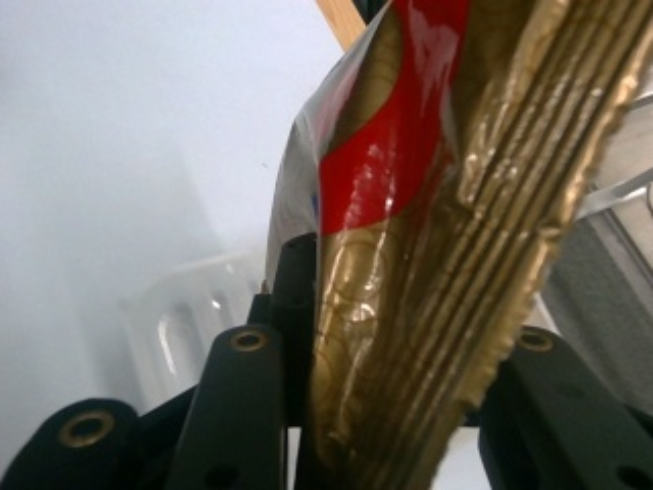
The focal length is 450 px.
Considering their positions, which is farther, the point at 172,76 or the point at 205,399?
the point at 172,76

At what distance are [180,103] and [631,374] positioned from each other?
4.316ft

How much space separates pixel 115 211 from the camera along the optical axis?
12.17 inches

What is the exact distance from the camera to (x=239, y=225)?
0.336m

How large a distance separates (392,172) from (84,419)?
0.186ft

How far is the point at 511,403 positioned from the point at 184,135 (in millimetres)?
333

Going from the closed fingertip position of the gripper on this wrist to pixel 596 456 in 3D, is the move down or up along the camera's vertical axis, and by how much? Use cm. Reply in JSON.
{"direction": "down", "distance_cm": 1.9}

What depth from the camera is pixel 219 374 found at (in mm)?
68

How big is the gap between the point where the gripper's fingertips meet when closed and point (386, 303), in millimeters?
46

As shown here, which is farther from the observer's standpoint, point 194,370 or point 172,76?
point 172,76

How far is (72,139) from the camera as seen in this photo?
1.042 ft

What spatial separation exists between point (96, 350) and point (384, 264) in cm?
26.4

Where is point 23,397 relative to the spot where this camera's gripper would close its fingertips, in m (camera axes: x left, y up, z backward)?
(0.183, -0.081, -0.141)

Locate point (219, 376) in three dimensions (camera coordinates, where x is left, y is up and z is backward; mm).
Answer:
(16, -20, -67)

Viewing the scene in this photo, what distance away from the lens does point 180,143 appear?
0.344 m

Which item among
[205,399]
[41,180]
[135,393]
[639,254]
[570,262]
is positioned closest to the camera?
[205,399]

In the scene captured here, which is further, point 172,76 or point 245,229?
point 172,76

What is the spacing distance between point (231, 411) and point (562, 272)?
134.4 centimetres

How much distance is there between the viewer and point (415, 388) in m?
0.062

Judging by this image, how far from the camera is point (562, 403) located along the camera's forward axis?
0.204ft

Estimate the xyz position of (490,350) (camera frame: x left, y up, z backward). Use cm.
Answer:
(-2.1, -1.3, -5.6)

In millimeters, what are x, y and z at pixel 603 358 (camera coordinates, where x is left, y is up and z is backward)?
(-727, -298, -1163)

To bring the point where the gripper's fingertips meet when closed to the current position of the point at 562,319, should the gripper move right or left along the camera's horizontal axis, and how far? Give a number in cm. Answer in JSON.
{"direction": "right", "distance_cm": 61.2}

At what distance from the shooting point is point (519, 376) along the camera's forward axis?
6.8 cm

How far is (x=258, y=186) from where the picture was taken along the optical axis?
0.353 meters

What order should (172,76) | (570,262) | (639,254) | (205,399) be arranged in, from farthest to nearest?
1. (639,254)
2. (570,262)
3. (172,76)
4. (205,399)

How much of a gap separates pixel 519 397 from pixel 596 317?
135.4cm
